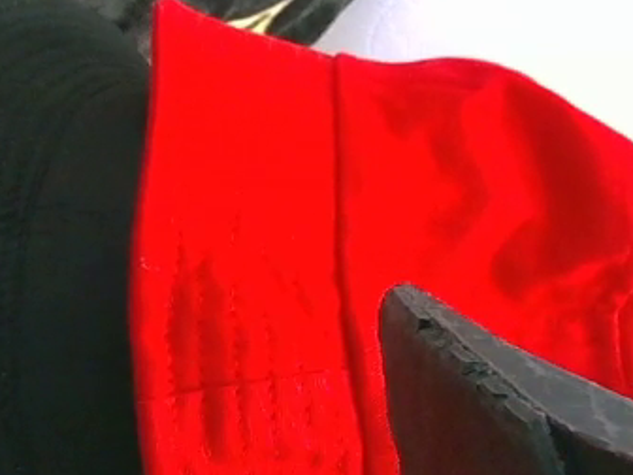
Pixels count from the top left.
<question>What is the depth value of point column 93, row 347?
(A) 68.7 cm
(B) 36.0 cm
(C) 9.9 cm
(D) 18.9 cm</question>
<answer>D</answer>
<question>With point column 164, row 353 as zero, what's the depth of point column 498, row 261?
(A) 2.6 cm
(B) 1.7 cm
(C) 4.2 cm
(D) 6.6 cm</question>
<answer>C</answer>
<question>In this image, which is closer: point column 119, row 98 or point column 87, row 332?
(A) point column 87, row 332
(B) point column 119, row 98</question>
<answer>A</answer>
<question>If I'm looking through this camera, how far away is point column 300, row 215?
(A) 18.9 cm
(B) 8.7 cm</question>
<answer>A</answer>
